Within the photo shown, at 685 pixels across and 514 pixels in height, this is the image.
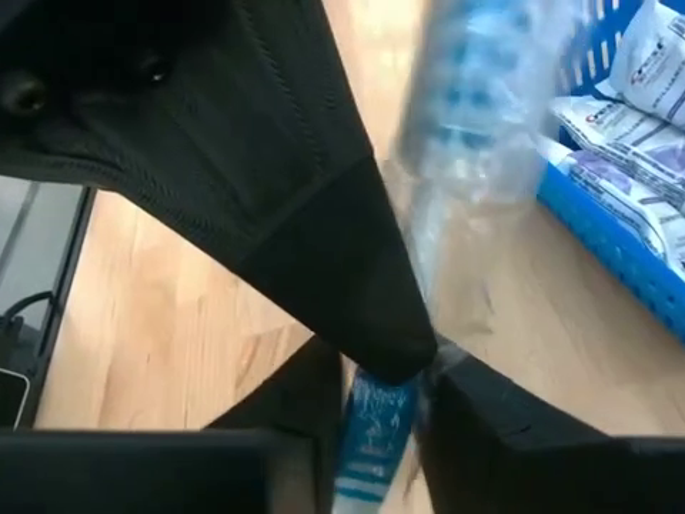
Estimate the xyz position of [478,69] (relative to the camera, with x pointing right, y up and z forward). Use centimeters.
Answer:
(2.6, 3.6, 9.0)

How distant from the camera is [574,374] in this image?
0.546 feet

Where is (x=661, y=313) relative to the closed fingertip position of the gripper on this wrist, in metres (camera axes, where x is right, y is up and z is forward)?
(0.094, 0.001, 0.041)

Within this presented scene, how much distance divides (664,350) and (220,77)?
169 mm

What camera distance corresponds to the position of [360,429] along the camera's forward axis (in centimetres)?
8.8

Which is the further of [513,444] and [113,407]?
[113,407]

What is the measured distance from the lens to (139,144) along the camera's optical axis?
64mm

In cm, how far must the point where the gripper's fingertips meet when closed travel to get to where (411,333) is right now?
2.9

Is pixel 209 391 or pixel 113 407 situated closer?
pixel 209 391

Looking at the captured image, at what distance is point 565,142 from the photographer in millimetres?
202

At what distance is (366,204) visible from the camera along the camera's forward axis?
7.2cm

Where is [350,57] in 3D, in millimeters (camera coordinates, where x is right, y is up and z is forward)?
(5, 138, 320)

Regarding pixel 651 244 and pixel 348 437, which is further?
pixel 651 244

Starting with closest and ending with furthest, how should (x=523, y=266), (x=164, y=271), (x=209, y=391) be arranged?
(x=523, y=266), (x=209, y=391), (x=164, y=271)

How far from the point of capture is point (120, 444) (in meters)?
0.034

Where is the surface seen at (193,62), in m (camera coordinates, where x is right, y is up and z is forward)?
(-0.020, 0.027, 0.063)

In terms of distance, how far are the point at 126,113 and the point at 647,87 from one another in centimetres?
19.6

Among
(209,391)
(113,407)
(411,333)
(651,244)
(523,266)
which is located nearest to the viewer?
(411,333)

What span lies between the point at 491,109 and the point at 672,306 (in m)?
0.094

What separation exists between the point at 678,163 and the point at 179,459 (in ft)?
0.636

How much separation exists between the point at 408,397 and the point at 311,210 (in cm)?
4.1

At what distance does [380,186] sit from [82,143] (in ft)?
0.141

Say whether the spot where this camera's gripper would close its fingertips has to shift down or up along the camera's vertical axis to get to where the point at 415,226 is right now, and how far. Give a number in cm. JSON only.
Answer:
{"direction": "up", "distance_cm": 2.5}

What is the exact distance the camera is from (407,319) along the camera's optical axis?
0.079m

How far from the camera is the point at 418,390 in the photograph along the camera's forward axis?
90 millimetres

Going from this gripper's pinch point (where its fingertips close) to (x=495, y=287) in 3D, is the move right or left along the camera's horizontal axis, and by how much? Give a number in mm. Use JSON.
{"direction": "right", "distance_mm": 55}

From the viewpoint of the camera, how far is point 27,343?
297 millimetres
